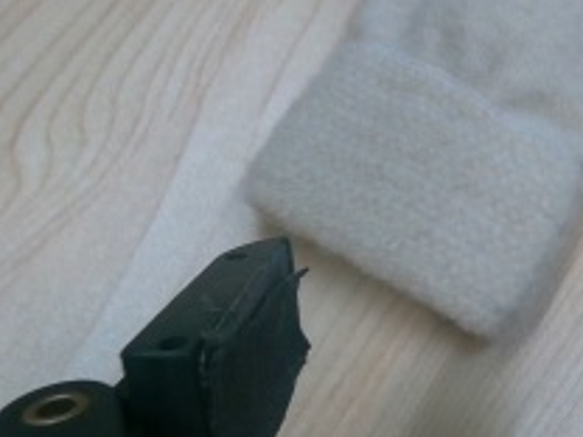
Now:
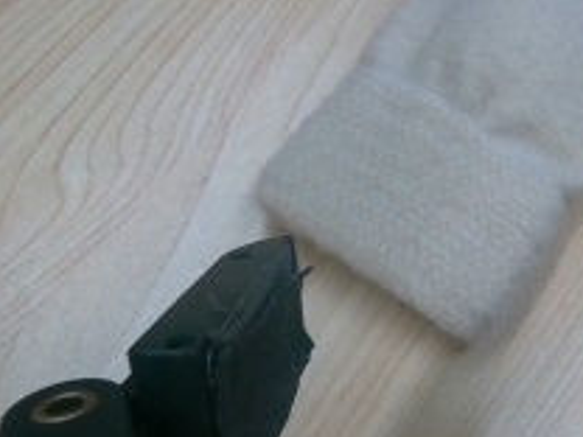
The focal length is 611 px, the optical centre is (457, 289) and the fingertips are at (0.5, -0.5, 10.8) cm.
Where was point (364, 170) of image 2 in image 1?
[365, 157]
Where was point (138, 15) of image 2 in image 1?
out of view
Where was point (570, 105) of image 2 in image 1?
out of view
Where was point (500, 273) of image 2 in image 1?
[523, 262]
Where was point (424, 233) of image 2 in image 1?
[437, 224]
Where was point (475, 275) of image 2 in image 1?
[496, 267]
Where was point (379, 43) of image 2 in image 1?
[367, 12]
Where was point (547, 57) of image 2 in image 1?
[556, 17]
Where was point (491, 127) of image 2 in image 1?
[501, 100]
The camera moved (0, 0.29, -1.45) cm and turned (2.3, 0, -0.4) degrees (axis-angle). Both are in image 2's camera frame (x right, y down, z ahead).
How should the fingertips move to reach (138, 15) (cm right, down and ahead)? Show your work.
Same point in image 1: out of view, so can't triangulate
Depth ≈ 18.6 cm
Right of the camera = (x − centre x) × depth ÷ focal length = (138 − 457) × 18.6 ÷ 611 = -9.7 cm
Down from the camera = (y − centre y) × depth ÷ focal length = (15 − 289) × 18.6 ÷ 611 = -8.3 cm
From the fingertips = (right, down, depth) − fingertips = (-9.7, -8.3, 18.6) − (0.5, -0.5, 10.8) = (-10.2, -7.8, 7.8) cm
Is that point where the fingertips would close? no
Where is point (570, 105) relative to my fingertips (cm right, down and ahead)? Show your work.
Same point in image 1: out of view, so can't triangulate
Depth ≈ 17.5 cm
Right of the camera = (x − centre x) × depth ÷ focal length = (570 − 457) × 17.5 ÷ 611 = 3.2 cm
Down from the camera = (y − centre y) × depth ÷ focal length = (105 − 289) × 17.5 ÷ 611 = -5.3 cm
From the fingertips = (right, down, depth) − fingertips = (3.2, -5.3, 17.5) − (0.5, -0.5, 10.8) = (2.7, -4.8, 6.7) cm
Is that point where the fingertips would close? no
